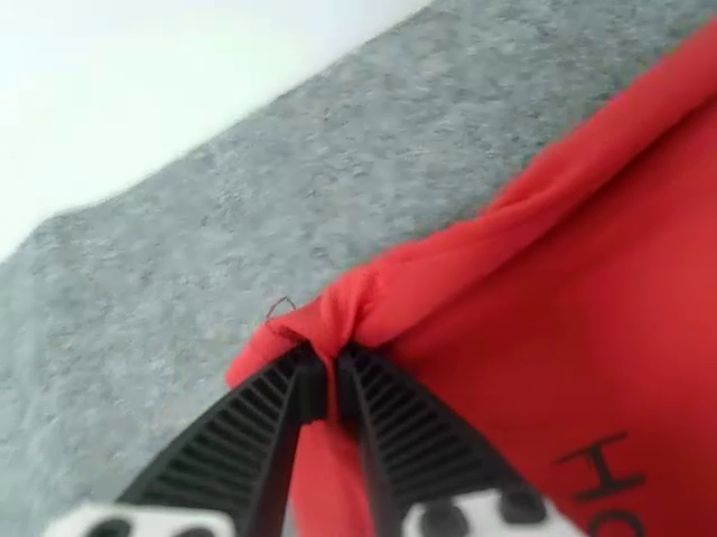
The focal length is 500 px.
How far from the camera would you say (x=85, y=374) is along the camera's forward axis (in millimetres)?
216

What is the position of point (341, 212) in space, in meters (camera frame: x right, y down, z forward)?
(-0.006, -0.022, 0.196)

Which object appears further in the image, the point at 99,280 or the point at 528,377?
the point at 99,280

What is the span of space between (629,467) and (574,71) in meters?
0.13

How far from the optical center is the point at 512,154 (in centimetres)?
17.6

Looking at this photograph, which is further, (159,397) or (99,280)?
(99,280)

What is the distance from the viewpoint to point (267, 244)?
0.20 metres

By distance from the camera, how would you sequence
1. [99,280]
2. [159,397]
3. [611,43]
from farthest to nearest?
[99,280] > [159,397] > [611,43]

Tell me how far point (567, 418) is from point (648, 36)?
0.432 feet

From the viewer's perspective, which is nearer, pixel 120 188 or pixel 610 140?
pixel 610 140

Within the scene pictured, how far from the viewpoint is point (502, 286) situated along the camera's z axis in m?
0.14

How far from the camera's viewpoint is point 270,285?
197 millimetres

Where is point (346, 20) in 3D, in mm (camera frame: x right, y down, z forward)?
(-4, -100, 204)

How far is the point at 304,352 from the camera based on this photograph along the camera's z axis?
128mm

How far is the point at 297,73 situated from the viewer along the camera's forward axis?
0.714ft

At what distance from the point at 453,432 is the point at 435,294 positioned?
48mm

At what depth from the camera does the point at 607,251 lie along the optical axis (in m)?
0.14

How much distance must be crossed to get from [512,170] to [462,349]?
0.07m

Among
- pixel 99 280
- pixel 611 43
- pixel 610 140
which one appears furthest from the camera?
pixel 99 280

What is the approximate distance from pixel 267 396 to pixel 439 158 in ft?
0.38

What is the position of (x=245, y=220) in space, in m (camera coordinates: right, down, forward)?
(-0.046, -0.020, 0.210)

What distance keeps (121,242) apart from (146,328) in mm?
46

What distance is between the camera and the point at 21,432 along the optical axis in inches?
8.63
